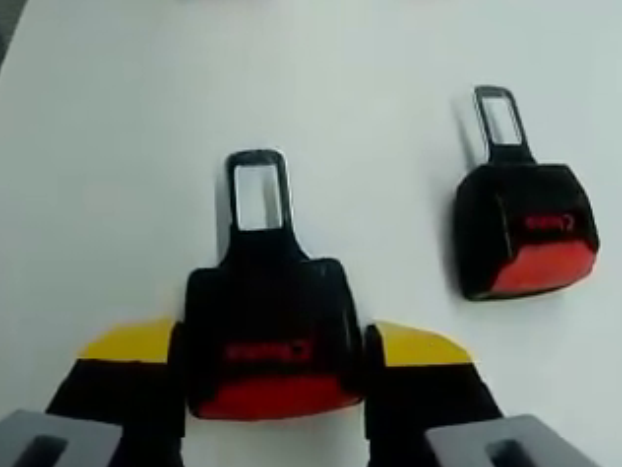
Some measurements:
Looking at this photo, what's the depth of the point at column 296, row 172 (cm)? No need to be exact. Just the number. 17
How far into the scene is the point at column 81, row 377, counting from the camera (cm)? No need to be exact. Just the number. 8
distance camera the point at column 18, row 203
Measure in cm. No need to be exact. Just the number. 15
From the camera's point of view, which is nearer: the point at column 221, row 111 or the point at column 347, row 454? point at column 347, row 454
What's the range from the camera to the point at column 296, row 247 (cm)? No need to be exact. Just the number. 14
How far are the point at column 81, row 377 and the point at column 18, row 203 from each other (cm)? No need to be exact. Just the number. 11
Please report the distance between the lens and the point at column 36, row 184. Measure in cm. No need to be exact. Just the number. 15
